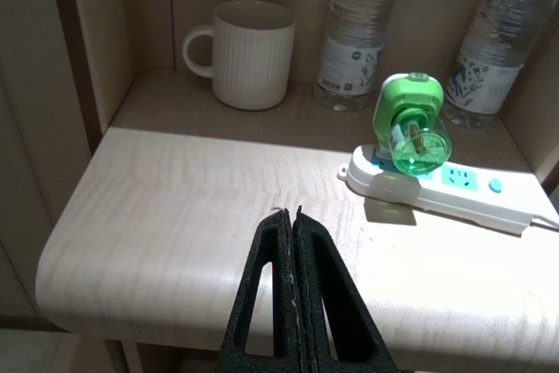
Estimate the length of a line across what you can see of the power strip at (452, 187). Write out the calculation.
Real size ≈ 16.1 cm
Edge pixels: (350, 161), (526, 206)
Size in pixels = sqrt((526 - 350)^2 + (206 - 161)^2) = 182 px
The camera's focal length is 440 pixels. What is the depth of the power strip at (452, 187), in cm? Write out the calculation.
Depth = focal length * real size / size in pixels = 440 * 16.1 / 182 = 38.9 cm
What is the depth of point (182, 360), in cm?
113.7
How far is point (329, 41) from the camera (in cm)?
48.0
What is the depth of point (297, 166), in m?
0.452
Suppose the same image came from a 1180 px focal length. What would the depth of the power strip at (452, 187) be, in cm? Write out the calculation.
Depth = focal length * real size / size in pixels = 1180 * 16.1 / 182 = 104.4 cm
